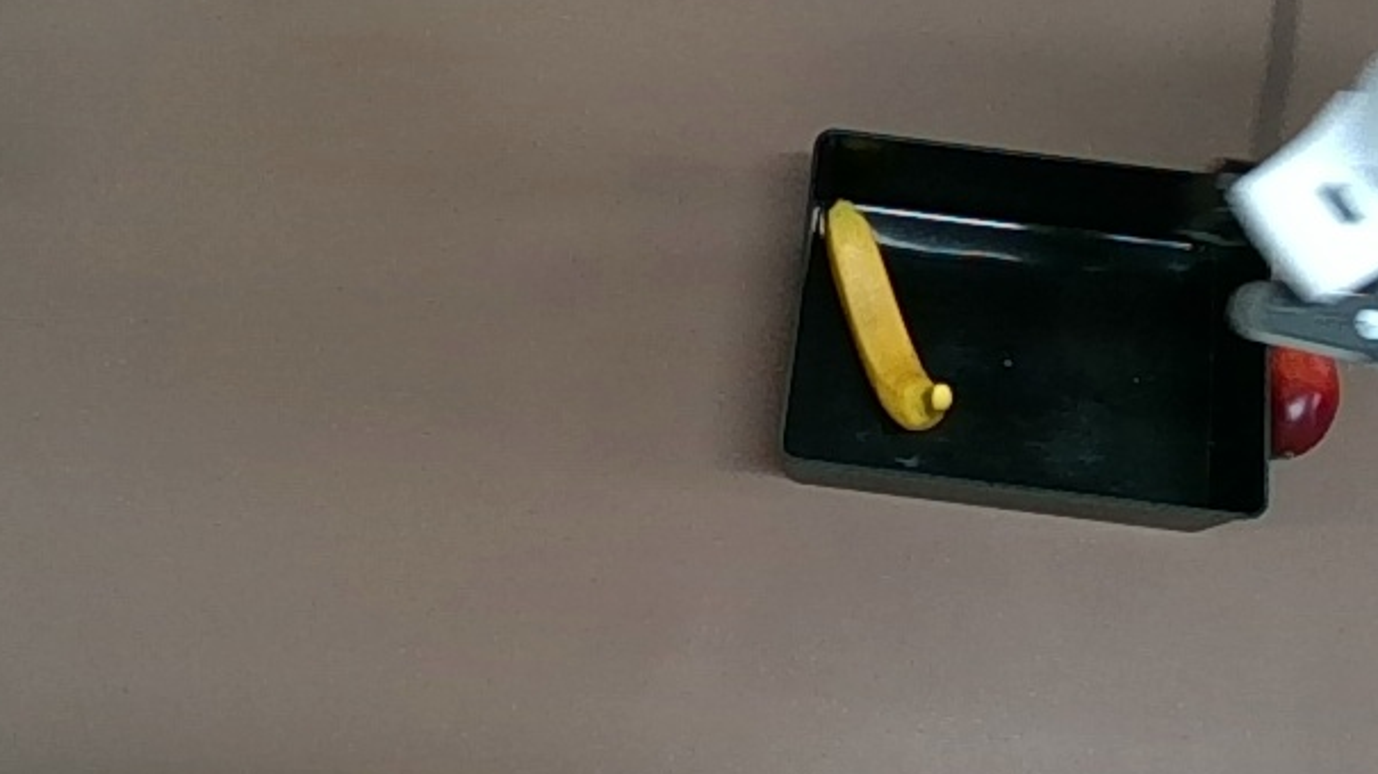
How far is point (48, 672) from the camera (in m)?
1.028
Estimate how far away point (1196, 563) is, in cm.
105.3
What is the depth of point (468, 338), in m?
1.108
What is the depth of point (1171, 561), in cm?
105.3
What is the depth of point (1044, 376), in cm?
109.3
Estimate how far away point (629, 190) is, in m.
1.147
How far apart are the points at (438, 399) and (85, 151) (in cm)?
34.8
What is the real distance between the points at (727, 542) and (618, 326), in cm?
18.2
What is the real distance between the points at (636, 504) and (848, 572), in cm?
15.9
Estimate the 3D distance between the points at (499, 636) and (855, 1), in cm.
56.9
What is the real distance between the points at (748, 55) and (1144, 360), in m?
0.387
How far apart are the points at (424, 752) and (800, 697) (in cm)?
25.9
